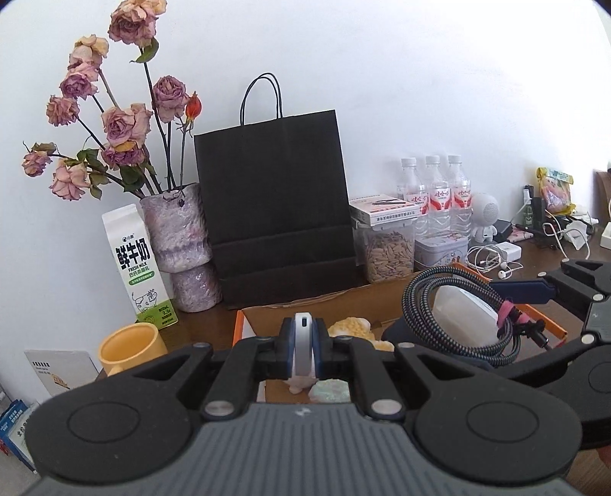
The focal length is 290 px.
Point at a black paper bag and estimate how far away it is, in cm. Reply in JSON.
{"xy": [272, 179], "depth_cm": 47.3}
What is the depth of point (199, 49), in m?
0.471
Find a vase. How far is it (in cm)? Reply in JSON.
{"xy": [175, 219], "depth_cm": 46.2}
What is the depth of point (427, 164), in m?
0.568
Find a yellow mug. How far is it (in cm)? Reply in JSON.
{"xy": [136, 343], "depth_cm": 34.3}
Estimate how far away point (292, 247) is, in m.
0.507
